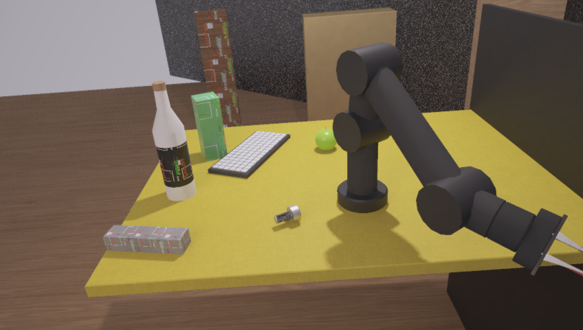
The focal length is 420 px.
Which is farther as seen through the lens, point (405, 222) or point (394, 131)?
point (405, 222)

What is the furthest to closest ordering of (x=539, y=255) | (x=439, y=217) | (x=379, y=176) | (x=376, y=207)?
(x=379, y=176) > (x=376, y=207) > (x=439, y=217) > (x=539, y=255)

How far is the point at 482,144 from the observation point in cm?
125.8

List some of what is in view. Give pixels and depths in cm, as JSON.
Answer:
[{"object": "bolt", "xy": [289, 215], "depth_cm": 94.3}, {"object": "keyboard", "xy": [249, 155], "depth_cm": 126.5}, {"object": "box", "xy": [210, 126], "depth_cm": 124.0}]

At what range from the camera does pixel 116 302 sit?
2.013 metres

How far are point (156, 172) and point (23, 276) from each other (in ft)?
5.089

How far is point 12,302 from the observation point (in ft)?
6.779

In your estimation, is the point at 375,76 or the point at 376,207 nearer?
the point at 375,76

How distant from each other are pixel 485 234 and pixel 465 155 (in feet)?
1.869

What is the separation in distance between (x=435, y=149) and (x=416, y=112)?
0.274 ft

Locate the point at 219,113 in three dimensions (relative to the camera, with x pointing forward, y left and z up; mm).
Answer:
(1238, 212, 151)

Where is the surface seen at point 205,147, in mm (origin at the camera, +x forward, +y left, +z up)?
(1260, 259, 53)

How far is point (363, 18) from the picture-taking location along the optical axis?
273.9 centimetres

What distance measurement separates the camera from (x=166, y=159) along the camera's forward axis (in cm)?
102.9

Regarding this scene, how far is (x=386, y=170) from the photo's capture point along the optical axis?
1154 millimetres

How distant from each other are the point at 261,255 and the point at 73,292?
167.2 cm

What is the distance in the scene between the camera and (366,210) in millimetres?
963

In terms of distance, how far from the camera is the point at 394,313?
6.030 feet
